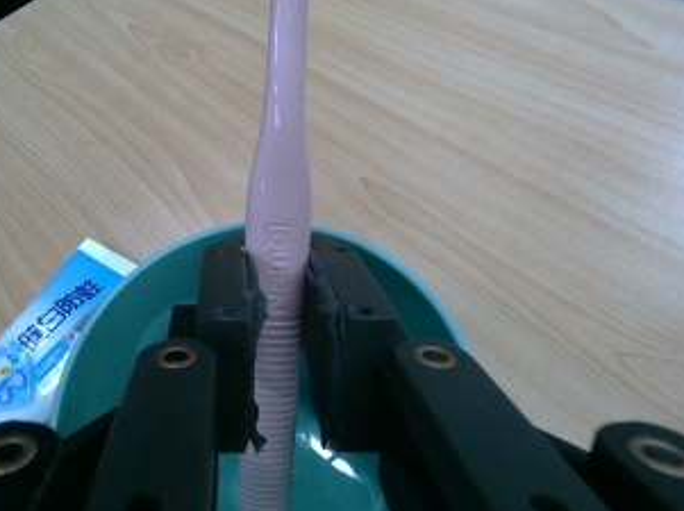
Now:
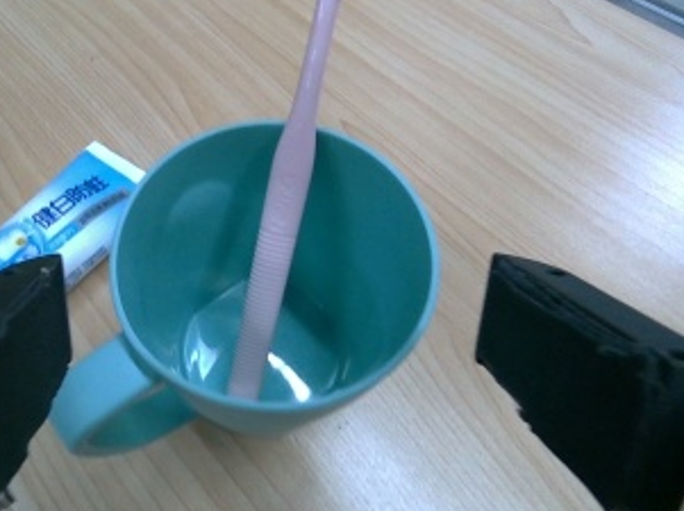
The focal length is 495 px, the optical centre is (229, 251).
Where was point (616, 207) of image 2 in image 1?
out of view
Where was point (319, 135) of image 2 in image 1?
[312, 243]
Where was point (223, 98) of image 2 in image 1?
[226, 170]
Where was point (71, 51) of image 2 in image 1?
[64, 138]
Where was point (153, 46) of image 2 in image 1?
[148, 122]
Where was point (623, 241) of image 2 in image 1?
out of view
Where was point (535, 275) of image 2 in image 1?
on the gripper
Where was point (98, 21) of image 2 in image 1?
[91, 103]
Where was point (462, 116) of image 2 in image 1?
[504, 155]
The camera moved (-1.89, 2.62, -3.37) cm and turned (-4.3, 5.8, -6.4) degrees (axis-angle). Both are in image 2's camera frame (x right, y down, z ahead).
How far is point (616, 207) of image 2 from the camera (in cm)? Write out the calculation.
In image 1: out of view, so can't triangulate
Depth by eye ≈ 24.7 cm
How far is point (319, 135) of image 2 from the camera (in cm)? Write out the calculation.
In image 1: (312, 243)
Lens distortion: small
With the camera's turn undone = (312, 243) rotated by (4.3, -5.8, 6.4) degrees = (264, 213)
Disparity in y = 213 - 135 = 78 px
Pixels from centre = 213 - 251 = -38 px
Depth = (focal length × move down - pixels from centre × move ahead) / disparity = (495 × 2.62 - (-38) × (-3.37)) / 78 = (1296.9 - 128.06) / 78 = 1168.84 / 78 = 15.0 cm
